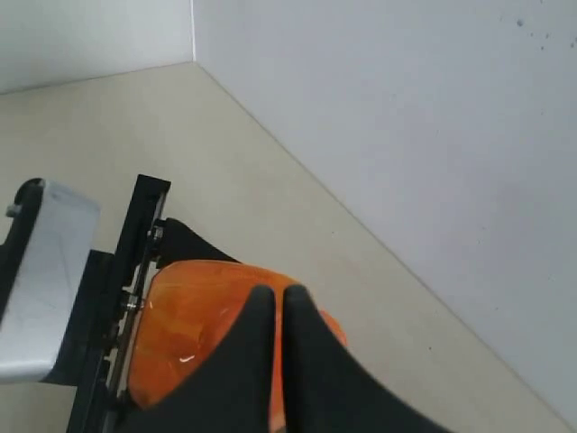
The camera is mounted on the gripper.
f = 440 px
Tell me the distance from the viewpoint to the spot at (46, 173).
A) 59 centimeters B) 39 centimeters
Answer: A)
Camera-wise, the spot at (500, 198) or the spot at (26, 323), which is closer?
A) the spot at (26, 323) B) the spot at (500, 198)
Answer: A)
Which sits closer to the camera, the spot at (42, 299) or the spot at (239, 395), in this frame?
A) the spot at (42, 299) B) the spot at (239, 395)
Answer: B)
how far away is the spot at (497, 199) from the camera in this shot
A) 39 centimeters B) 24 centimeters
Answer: A)
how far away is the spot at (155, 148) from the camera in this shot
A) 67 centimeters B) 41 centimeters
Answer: A)
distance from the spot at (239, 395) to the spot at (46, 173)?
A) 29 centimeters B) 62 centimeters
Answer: B)
